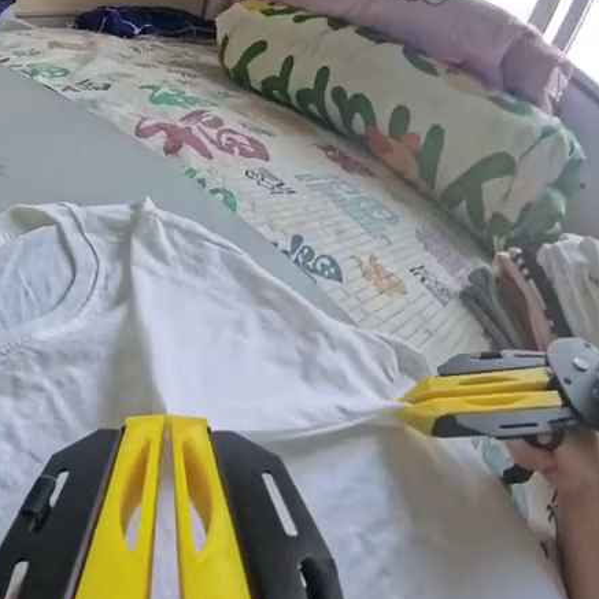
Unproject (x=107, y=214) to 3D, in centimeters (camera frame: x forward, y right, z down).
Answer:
(29.9, -15.4, -7.9)

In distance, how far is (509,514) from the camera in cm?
29.5

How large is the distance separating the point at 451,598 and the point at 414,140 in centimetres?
76.5

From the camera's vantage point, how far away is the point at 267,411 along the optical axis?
0.771ft

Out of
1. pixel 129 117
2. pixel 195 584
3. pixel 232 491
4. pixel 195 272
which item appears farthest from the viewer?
pixel 129 117

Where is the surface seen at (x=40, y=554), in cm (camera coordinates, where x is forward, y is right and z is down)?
(5.1, -4.8, 4.8)

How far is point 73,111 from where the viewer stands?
0.490m

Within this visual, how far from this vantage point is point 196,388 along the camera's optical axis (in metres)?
0.224

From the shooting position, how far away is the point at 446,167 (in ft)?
2.449

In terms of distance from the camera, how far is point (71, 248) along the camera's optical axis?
267 millimetres

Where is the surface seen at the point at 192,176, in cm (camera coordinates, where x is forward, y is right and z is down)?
(45.4, -11.9, -15.3)

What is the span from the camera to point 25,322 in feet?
0.677

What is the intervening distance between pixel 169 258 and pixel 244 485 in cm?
23.6

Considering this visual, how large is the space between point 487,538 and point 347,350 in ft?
0.627

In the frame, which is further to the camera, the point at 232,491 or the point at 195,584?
the point at 232,491

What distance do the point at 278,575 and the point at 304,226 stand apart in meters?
0.427

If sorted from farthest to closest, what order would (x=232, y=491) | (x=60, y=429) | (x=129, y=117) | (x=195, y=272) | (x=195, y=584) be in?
(x=129, y=117), (x=195, y=272), (x=60, y=429), (x=232, y=491), (x=195, y=584)

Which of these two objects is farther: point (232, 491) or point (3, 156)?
point (3, 156)

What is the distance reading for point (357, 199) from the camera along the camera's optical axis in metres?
0.616

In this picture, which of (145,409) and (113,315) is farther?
(113,315)

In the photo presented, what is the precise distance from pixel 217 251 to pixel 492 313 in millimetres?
398

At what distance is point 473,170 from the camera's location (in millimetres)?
712

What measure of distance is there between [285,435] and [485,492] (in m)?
0.201
